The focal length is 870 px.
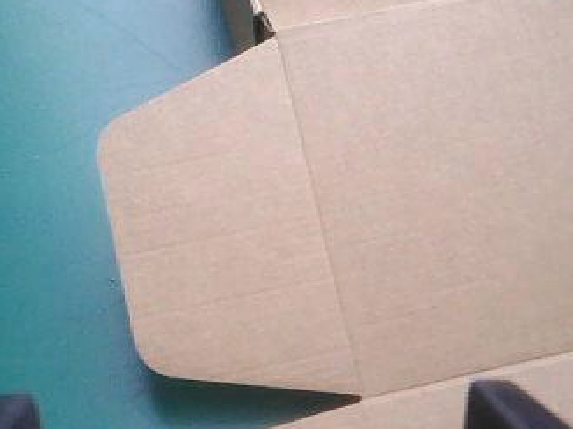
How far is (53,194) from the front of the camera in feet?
1.597

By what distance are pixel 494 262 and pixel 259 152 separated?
119mm

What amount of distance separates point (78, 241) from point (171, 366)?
4.98 inches

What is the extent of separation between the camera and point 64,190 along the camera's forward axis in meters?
0.487

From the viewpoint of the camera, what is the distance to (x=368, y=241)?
0.397m

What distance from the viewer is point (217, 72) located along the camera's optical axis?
0.412 metres

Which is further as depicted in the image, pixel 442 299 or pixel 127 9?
pixel 127 9

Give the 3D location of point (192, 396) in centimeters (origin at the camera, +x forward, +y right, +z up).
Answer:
(42.9, -4.7, -9.1)

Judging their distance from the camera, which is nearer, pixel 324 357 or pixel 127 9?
pixel 324 357

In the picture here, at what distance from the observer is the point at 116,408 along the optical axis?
0.425 metres

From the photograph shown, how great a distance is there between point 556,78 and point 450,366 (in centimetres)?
14.8

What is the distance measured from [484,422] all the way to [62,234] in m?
0.393

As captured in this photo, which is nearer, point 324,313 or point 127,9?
point 324,313

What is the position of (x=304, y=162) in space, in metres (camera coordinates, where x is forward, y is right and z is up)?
(0.403, 0.008, 0.024)

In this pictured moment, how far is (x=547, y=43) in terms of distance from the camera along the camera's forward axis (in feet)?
1.410

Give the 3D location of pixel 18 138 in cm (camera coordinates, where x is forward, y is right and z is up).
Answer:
(50.6, -15.8, 4.5)

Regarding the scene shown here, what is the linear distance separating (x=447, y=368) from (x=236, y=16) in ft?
0.785

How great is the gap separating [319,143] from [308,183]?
0.067 ft

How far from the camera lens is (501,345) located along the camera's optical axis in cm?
39.5

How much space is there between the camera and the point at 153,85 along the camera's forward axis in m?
0.527

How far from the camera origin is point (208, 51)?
54.1 centimetres
